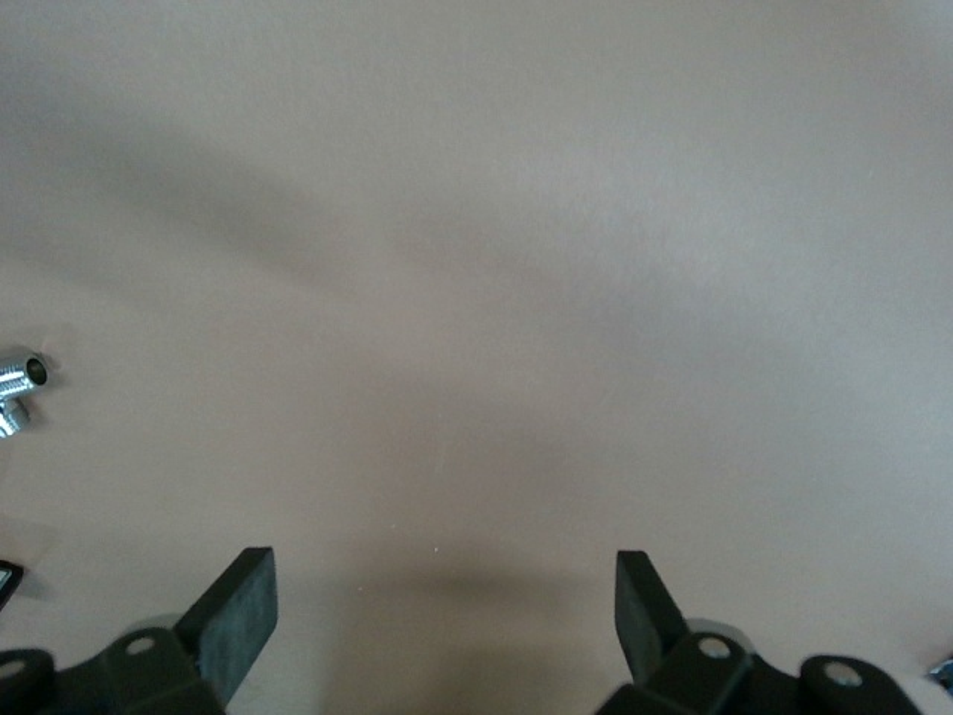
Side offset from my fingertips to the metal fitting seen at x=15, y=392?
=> left: 221mm
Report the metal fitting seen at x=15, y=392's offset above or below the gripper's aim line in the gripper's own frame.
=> up: 37mm
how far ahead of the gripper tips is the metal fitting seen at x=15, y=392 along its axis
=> ~123mm
